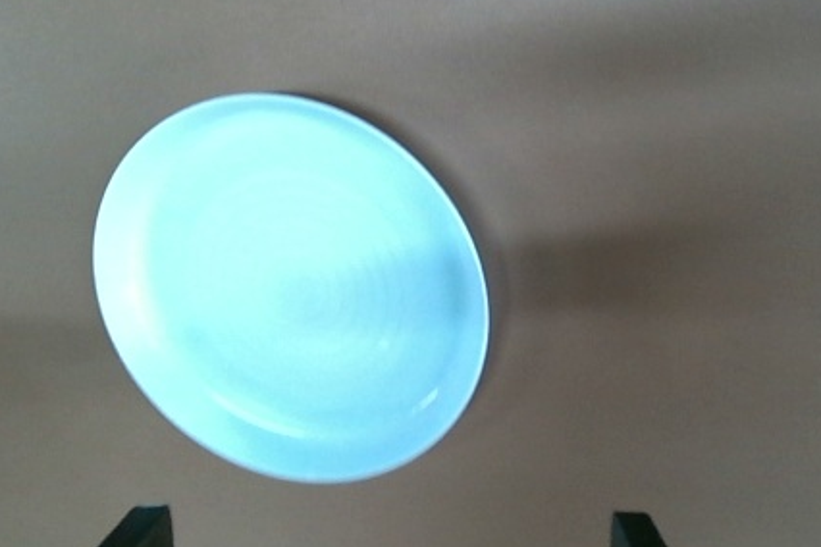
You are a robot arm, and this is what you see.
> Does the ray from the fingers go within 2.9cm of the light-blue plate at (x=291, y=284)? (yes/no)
No.
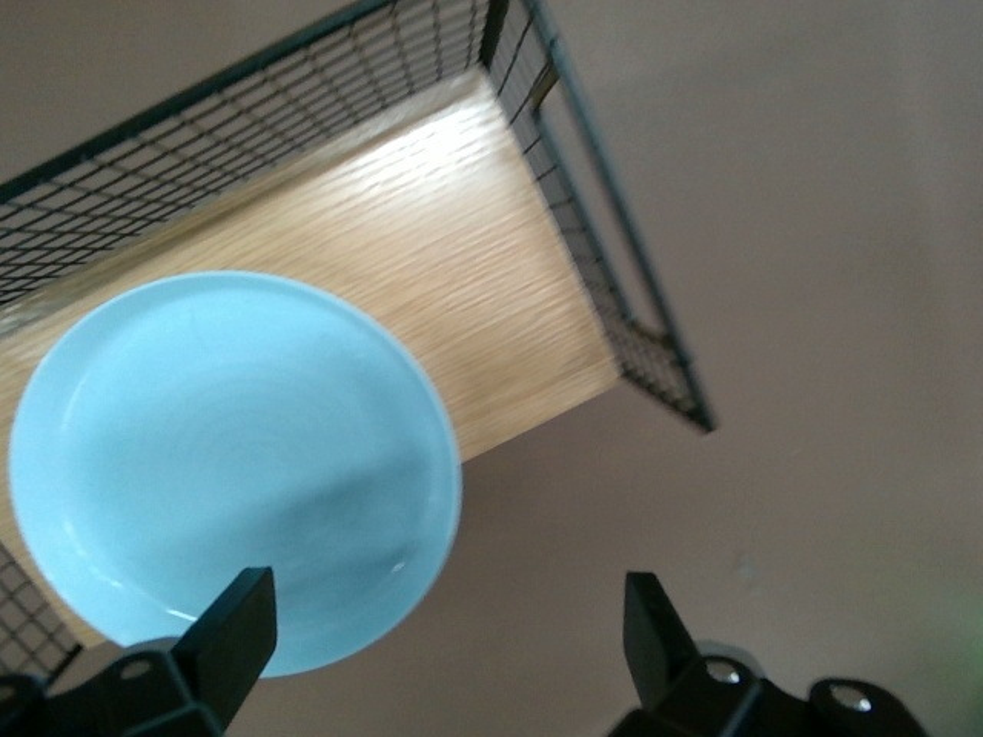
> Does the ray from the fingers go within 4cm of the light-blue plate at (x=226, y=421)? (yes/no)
No.
